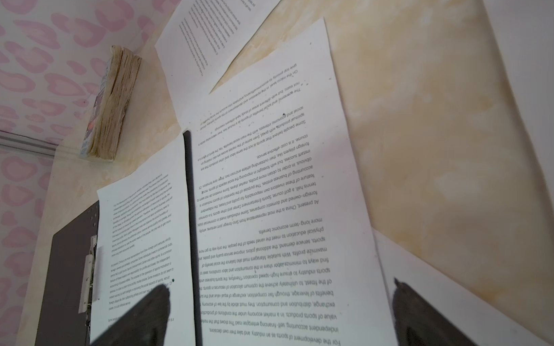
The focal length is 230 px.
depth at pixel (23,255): 62.6 centimeters
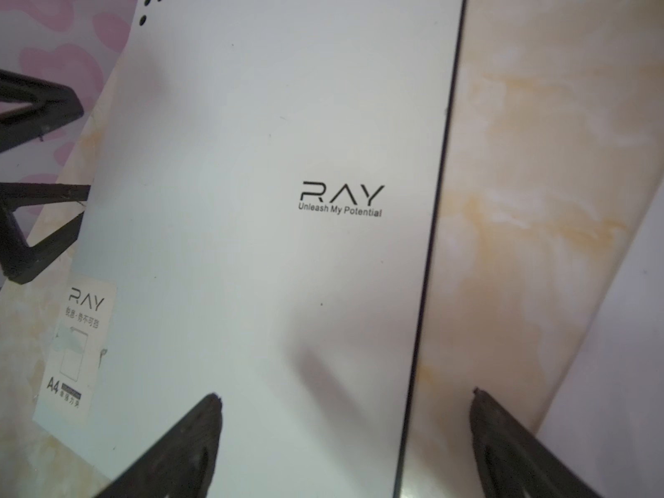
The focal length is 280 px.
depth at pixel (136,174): 19.7 centimeters
